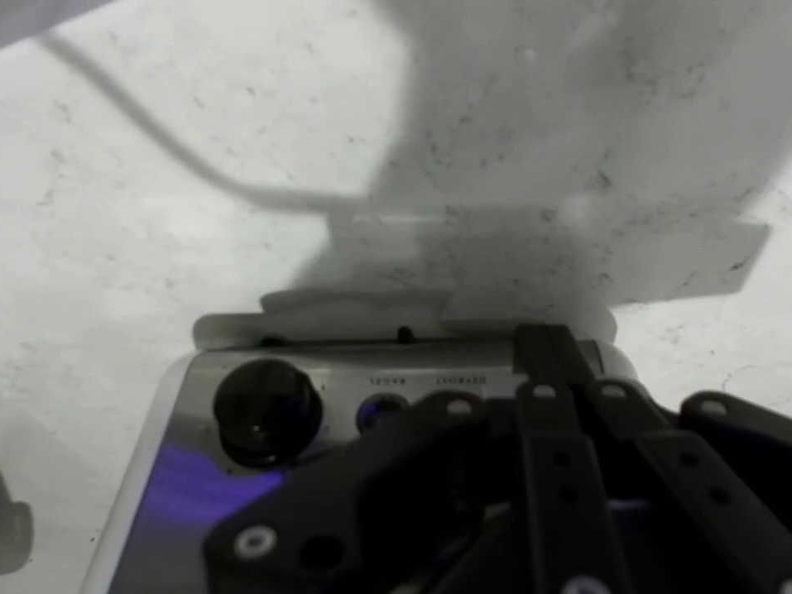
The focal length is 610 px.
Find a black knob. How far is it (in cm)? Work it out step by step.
Position in the image: (266, 410)
Endpoints: (218, 425), (321, 399)
Apparent size = √((321 − 218)² + (425 − 399)²) = 106 px
Physical size ≈ 2.8 cm
Distance = focal length × physical size / apparent size = 610 × 2.8 / 106 = 16.1 cm
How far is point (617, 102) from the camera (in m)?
0.152
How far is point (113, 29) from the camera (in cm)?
14.0
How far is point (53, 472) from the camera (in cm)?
32.0
